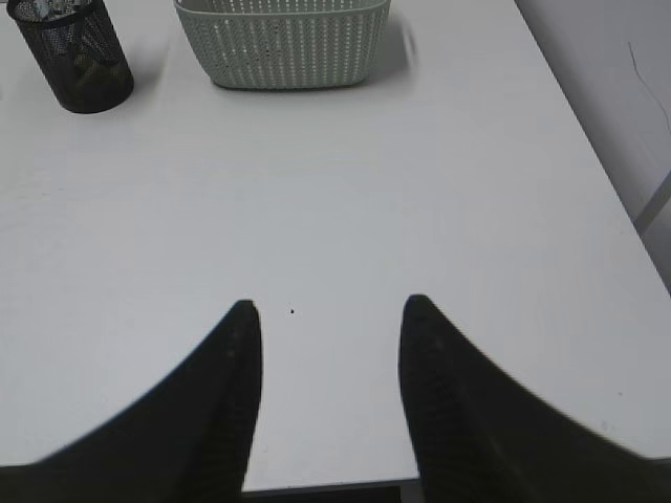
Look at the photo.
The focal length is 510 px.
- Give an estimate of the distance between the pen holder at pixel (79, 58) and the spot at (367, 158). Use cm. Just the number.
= 27.7
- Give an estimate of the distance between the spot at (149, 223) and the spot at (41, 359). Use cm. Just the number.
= 12.7
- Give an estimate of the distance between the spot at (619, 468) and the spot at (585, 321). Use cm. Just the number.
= 33.9
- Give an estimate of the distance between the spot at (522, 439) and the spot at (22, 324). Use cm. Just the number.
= 39.6
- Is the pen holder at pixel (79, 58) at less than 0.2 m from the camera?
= no
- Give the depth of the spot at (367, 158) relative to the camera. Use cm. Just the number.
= 46.6
